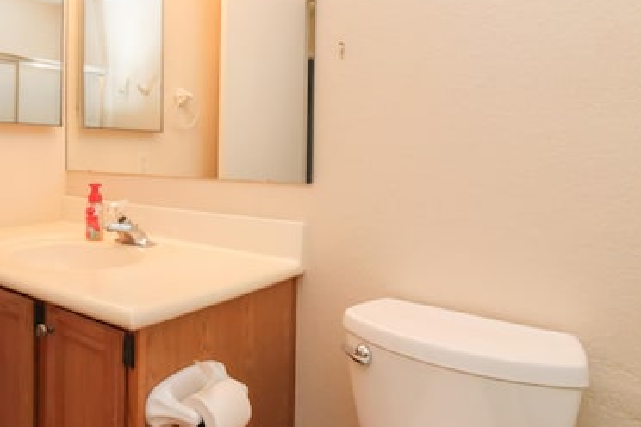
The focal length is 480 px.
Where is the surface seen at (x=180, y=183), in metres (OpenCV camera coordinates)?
(-0.44, -0.10, 1.45)

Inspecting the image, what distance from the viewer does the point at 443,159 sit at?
3.53 ft

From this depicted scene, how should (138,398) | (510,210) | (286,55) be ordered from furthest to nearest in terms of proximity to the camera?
(286,55) → (510,210) → (138,398)

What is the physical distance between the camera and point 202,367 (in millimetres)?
948

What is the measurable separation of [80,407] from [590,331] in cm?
97

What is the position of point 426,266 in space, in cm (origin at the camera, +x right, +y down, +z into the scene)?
(22, 11, 112)

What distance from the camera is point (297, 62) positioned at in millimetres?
1223

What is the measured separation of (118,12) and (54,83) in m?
0.35

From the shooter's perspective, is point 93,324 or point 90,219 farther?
point 90,219

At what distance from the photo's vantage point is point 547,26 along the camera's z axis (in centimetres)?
96

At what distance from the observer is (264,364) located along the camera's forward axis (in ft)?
3.84

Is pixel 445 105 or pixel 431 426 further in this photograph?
pixel 445 105

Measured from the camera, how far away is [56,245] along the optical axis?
4.53 ft

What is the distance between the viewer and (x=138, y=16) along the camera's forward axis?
1515mm

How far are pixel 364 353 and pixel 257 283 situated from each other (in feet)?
0.92

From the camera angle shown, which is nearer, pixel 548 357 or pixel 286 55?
pixel 548 357

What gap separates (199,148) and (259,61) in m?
0.32

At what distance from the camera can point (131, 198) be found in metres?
1.56

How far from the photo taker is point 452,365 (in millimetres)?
862

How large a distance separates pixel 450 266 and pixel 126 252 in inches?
35.2

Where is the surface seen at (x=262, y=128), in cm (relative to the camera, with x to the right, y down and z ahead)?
(-16, -24, 130)

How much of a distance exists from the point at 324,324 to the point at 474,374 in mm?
466

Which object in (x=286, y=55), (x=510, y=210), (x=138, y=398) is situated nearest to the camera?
(x=138, y=398)
